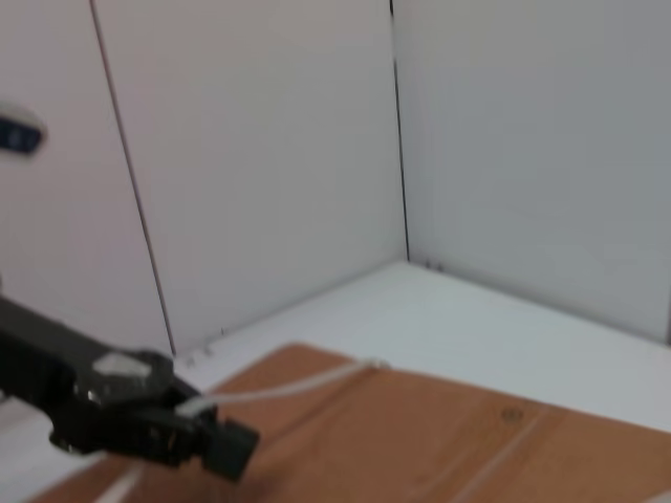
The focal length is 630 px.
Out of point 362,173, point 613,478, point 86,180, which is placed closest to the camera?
point 613,478

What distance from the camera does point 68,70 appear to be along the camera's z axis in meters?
0.673

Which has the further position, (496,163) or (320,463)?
(496,163)

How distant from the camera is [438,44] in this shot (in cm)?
88.3

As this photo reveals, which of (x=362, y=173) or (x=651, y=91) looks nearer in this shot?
(x=651, y=91)

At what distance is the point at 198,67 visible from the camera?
2.495ft

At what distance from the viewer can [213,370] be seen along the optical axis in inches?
31.26

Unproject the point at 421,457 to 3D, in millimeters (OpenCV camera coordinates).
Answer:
(70, 181, 566)

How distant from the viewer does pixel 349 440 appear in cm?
60.2

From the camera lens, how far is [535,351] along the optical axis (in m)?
0.747

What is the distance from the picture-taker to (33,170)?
0.672 meters

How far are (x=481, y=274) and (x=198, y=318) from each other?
0.415 m

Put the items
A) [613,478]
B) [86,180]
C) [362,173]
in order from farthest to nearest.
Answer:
[362,173] > [86,180] > [613,478]

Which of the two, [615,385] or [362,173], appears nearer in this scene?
[615,385]

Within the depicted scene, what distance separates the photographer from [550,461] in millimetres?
540

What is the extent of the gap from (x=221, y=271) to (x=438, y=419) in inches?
14.57

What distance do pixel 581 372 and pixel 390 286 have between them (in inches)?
13.63

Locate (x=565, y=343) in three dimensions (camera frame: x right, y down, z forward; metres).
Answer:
(0.264, 0.107, 0.758)

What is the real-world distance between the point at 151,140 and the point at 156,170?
35 millimetres

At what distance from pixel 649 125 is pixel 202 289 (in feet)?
1.846

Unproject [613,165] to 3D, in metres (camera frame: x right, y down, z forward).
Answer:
(0.306, -0.099, 0.722)

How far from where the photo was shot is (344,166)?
3.082ft

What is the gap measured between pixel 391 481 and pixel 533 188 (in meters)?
0.446
